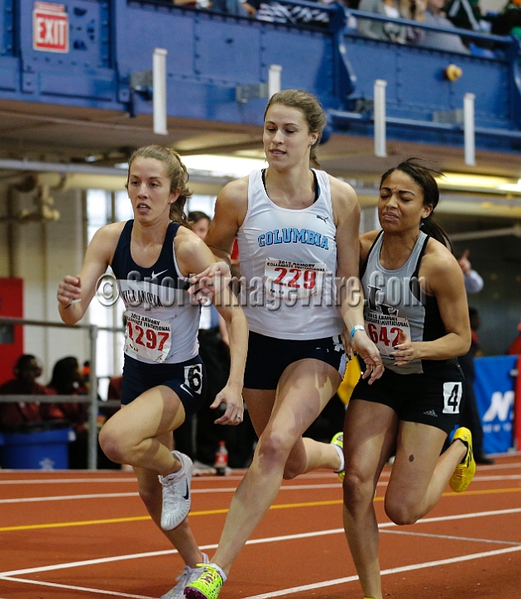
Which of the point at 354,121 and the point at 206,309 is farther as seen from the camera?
the point at 354,121

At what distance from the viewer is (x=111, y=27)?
9.87 m

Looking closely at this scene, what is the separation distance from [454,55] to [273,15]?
3.16m

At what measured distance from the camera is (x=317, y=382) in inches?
167

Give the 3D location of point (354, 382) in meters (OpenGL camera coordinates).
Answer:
(0.97, -0.85, -9.70)

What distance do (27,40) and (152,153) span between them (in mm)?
5502

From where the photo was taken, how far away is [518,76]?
13820 millimetres

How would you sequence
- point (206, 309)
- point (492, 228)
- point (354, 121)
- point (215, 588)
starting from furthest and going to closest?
point (492, 228) → point (354, 121) → point (206, 309) → point (215, 588)

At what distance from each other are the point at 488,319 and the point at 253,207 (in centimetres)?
1820

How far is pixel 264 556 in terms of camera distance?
5.46 metres

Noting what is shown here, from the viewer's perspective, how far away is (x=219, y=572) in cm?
379

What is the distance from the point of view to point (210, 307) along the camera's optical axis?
29.0 ft

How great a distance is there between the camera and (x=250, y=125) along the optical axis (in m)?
10.9

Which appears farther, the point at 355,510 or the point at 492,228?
the point at 492,228

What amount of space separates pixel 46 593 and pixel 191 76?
721 centimetres

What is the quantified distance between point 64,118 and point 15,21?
1264mm

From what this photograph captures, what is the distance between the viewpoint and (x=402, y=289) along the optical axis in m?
4.40

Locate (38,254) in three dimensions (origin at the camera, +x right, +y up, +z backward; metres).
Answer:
(-3.39, 0.69, -14.49)

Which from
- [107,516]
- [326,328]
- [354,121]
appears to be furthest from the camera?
[354,121]

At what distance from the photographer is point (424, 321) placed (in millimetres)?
4441

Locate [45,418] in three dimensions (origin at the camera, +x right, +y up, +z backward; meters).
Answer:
(-2.26, -1.25, -9.97)

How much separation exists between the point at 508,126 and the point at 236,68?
4.93m
